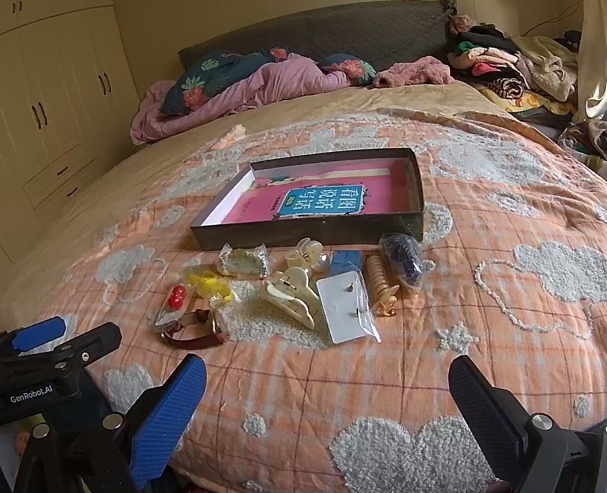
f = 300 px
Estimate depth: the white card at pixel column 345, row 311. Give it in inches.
10.1 in
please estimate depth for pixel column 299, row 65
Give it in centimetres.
145.9 cm
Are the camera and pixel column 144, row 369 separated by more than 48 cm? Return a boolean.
False
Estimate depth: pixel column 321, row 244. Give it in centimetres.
35.5 cm
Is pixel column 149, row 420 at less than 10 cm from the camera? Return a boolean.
True
